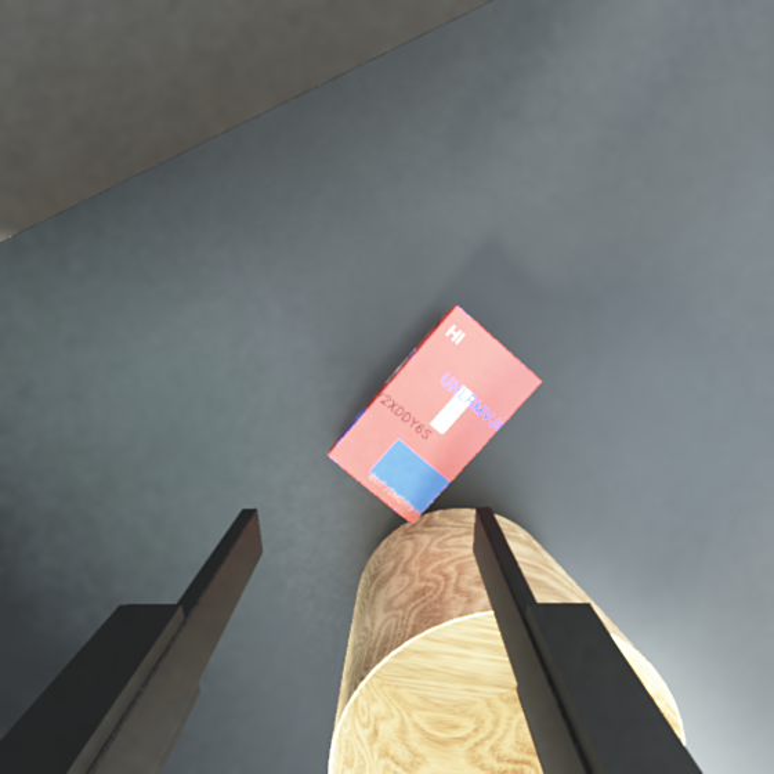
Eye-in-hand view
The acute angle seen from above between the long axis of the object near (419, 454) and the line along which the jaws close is 49°.
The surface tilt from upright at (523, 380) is 90°.
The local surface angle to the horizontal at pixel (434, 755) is 87°.
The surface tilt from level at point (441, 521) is 87°.
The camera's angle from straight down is 6°.
